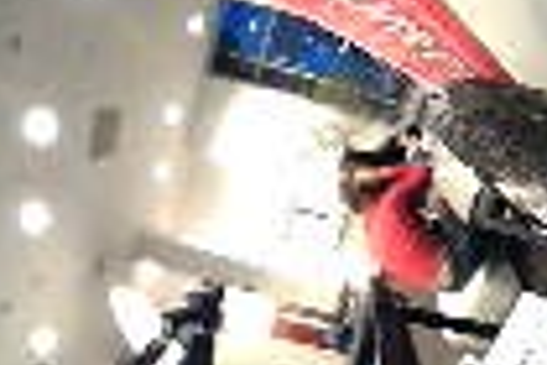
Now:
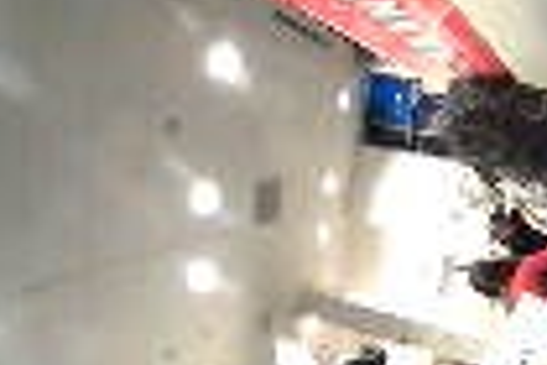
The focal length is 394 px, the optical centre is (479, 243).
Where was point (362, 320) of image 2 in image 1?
[200, 266]
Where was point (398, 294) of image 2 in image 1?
[238, 238]
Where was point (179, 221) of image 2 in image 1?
[13, 153]
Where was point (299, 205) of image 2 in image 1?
[139, 139]
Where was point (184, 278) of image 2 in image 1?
[17, 218]
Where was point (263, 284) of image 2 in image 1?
[97, 225]
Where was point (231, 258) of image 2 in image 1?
[66, 195]
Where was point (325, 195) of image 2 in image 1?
[167, 129]
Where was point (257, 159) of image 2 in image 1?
[99, 85]
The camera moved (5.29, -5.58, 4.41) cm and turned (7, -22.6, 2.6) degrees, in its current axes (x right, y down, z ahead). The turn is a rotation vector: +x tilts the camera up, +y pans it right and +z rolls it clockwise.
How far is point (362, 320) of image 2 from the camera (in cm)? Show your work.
Same point in image 1: (200, 266)
Lens distortion: too large to triangulate
Depth ≈ 531.3 cm
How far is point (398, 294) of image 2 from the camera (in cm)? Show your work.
Same point in image 1: (238, 238)
Lens distortion: too large to triangulate
Depth ≈ 619.9 cm
